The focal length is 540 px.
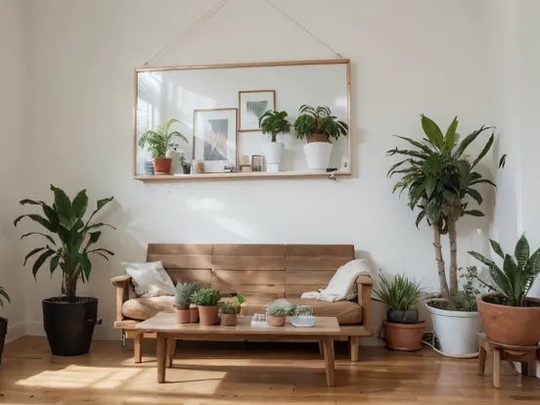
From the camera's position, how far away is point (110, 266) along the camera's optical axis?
477 cm

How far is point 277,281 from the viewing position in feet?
14.6

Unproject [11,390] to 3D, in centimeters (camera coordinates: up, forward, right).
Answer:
(-115, 323, -158)

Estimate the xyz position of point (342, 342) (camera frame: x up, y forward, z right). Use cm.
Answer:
(-113, 440, 59)

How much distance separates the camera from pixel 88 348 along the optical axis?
13.9ft

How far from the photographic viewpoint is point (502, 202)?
13.9 ft

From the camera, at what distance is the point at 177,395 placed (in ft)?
10.4

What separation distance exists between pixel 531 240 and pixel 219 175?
2.40m

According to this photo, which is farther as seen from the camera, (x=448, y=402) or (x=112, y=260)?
(x=112, y=260)

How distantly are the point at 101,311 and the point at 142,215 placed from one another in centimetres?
92

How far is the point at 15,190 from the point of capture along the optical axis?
4.67 metres

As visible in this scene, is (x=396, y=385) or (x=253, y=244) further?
(x=253, y=244)

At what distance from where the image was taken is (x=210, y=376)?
3.56m

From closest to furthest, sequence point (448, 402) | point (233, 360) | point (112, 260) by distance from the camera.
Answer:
point (448, 402) < point (233, 360) < point (112, 260)

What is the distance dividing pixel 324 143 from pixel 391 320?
1.51 meters

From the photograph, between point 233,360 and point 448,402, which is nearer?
point 448,402

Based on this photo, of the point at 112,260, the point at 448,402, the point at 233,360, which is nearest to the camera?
the point at 448,402

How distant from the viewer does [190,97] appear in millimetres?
4731

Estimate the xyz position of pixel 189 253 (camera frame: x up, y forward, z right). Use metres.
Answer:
(-0.44, 4.58, -0.69)

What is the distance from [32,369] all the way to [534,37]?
13.5 feet

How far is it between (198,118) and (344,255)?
1.72 m

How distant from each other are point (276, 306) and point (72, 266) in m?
1.82

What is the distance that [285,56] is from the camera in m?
4.72
